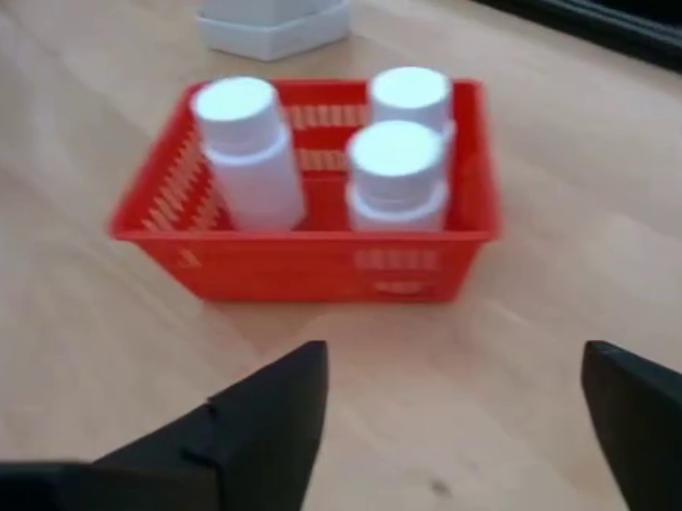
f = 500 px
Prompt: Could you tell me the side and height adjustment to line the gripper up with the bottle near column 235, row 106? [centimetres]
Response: Left by 8.5 cm, up by 4.7 cm.

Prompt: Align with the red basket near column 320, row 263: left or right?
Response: Left.

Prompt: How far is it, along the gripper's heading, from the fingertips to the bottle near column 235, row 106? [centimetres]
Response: ~13.5 cm.

